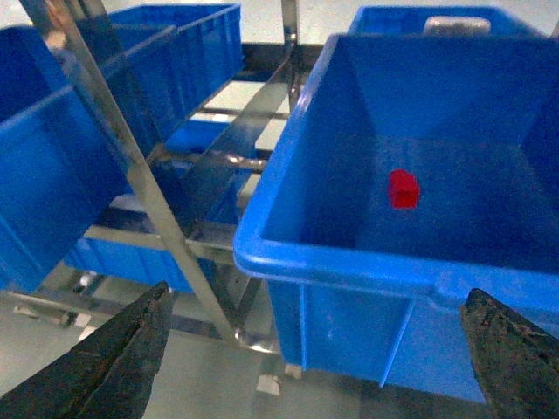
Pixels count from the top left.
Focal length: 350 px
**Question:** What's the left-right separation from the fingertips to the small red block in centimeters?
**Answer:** Right by 14.5 cm.

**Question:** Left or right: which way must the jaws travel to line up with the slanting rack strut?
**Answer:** Left.

